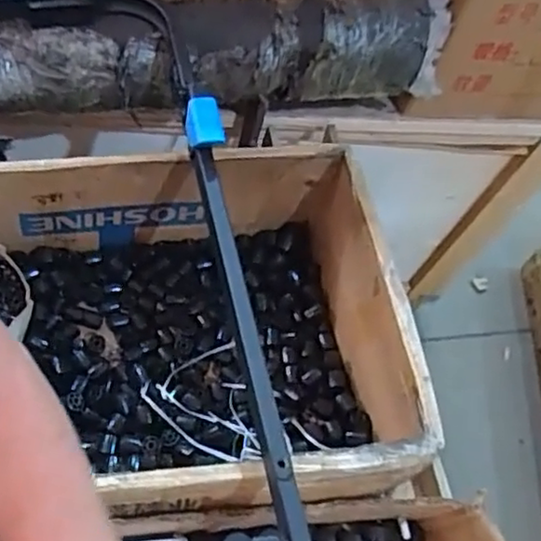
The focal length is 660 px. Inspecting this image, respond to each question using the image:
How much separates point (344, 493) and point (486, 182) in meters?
0.809

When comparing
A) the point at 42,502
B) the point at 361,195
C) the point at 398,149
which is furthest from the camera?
the point at 398,149

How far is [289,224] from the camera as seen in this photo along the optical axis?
856 mm

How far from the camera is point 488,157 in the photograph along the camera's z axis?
120.0 cm

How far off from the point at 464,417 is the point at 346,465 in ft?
3.945

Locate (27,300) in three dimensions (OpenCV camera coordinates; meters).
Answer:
(-0.271, 0.033, 0.690)

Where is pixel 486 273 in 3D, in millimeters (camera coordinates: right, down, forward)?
(528, 8, 1814)

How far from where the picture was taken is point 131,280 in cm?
78.9

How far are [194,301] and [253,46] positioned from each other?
1.057ft

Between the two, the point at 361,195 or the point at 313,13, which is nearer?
the point at 361,195

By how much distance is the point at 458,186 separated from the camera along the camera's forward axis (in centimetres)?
127.4

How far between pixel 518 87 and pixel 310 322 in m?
0.513

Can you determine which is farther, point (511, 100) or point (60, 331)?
point (511, 100)

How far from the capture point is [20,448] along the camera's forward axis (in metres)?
0.377

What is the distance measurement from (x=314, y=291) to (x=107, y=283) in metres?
0.250

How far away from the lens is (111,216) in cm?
76.0

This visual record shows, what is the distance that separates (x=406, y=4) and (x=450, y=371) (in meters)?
1.043

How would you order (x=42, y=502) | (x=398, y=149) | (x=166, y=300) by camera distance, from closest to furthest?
(x=42, y=502), (x=166, y=300), (x=398, y=149)

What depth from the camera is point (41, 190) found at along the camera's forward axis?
685 mm

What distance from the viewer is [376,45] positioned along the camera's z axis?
0.886 metres

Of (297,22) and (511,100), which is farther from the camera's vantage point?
(511,100)

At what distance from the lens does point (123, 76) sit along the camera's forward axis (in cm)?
76.6

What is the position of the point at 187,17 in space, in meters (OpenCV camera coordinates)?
(-0.106, -0.309, 0.799)
